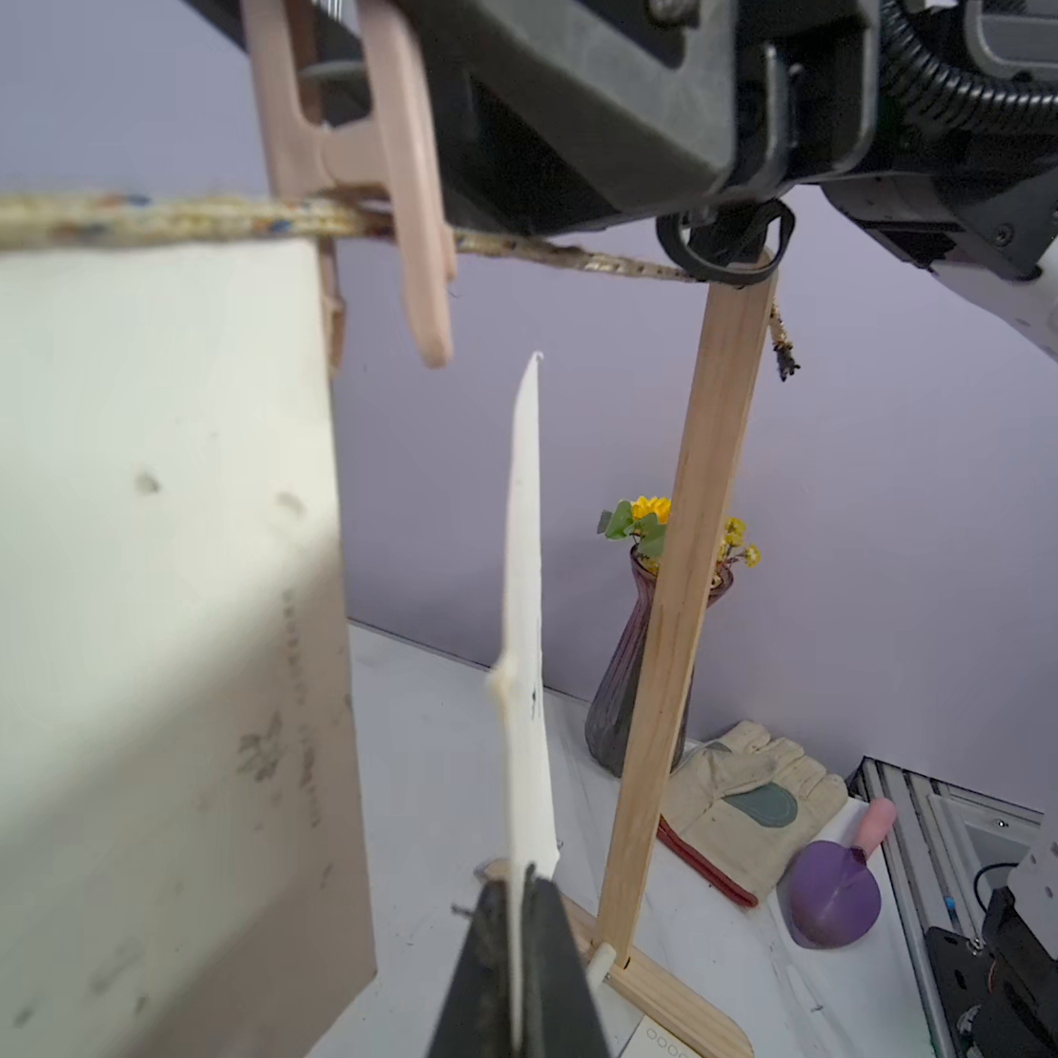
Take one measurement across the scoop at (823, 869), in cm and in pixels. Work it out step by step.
Real size ≈ 7.5 cm
Edge pixels: (791, 864), (875, 878)
Apparent size = sqrt((875 - 791)^2 + (878 - 864)^2) = 85 px
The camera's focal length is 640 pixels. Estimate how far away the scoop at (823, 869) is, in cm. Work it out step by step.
Depth = focal length * real size / apparent size = 640 * 7.5 / 85 = 56.5 cm
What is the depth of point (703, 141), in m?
0.11
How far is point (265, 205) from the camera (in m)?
0.08
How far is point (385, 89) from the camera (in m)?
0.08
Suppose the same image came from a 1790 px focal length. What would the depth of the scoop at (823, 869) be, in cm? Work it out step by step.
Depth = focal length * real size / apparent size = 1790 * 7.5 / 85 = 157.9 cm
